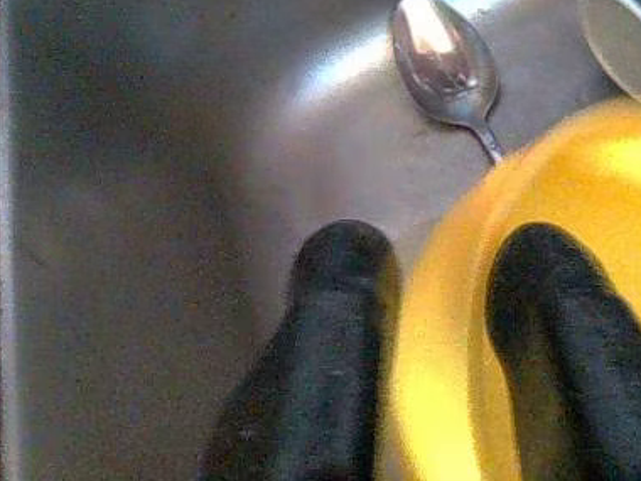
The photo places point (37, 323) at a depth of 140 mm.
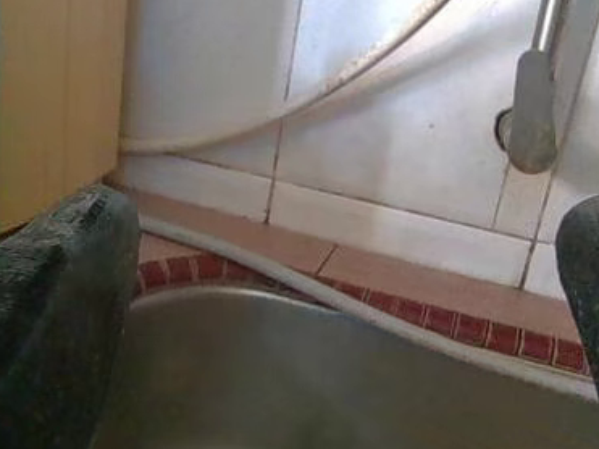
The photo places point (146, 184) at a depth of 510 mm.
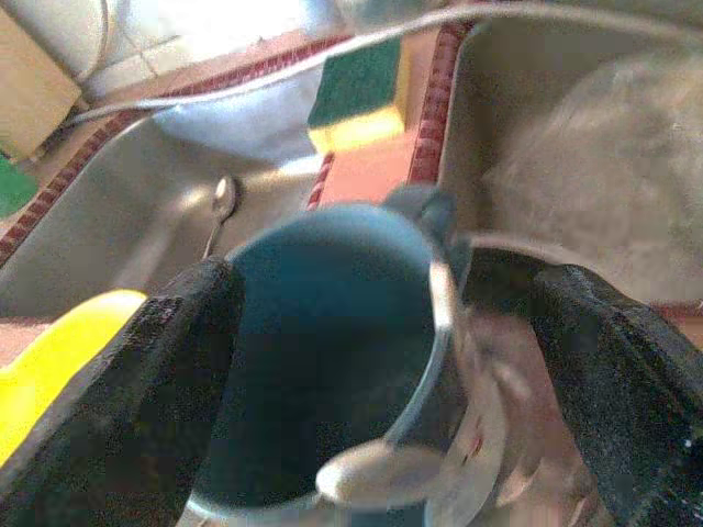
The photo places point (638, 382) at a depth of 65 mm.
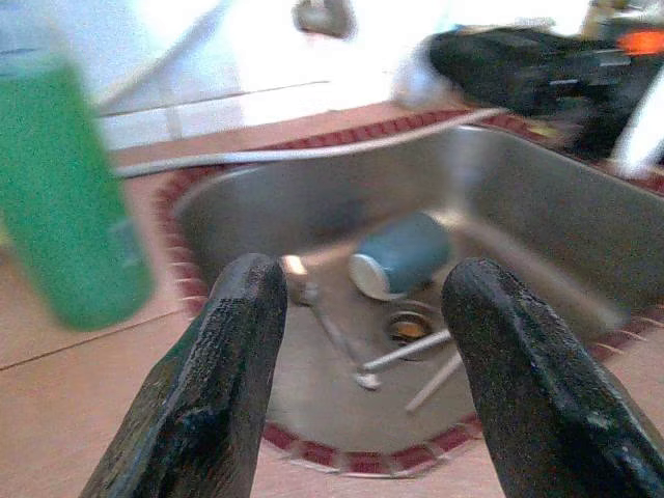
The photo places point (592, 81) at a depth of 182 mm.
